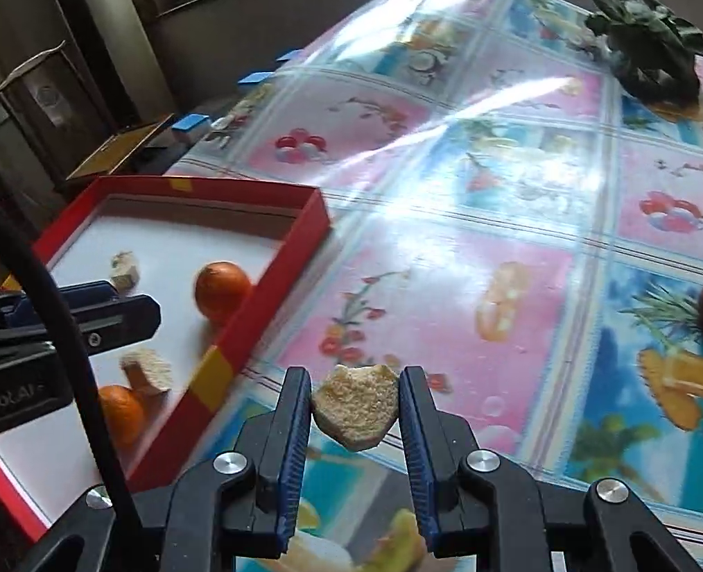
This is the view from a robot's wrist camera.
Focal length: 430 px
Question: How far does the camera sit from the tray at pixel 233,364?
A) 22 cm
B) 66 cm
C) 38 cm
D) 114 cm
Answer: A)

Question: Quick one: the pale fruit chunk at pixel 356,404 or the point at 170,169, which is farther out from the camera?
A) the pale fruit chunk at pixel 356,404
B) the point at 170,169
Answer: B)

Question: Give me the depth of the leafy green vegetable at pixel 645,48.
A) 65 cm
B) 30 cm
Answer: B)

Question: Looking at this photo, what's the depth of the point at 317,412?
A) 23 cm
B) 45 cm
C) 12 cm
D) 6 cm
Answer: C)

Question: What's the distance from my viewpoint to the point at 125,26?
A) 85 cm
B) 146 cm
C) 49 cm
Answer: B)

Question: Work out how far the point at 600,181 is from the camera's viewpoint.
A) 108 cm
B) 53 cm
C) 26 cm
Answer: C)

Question: Camera-to-point at 594,405 range?
A) 78 cm
B) 7 cm
C) 16 cm
D) 36 cm
Answer: C)

Question: What's the depth to the point at 328,85?
A) 57 cm
B) 39 cm
C) 84 cm
Answer: B)

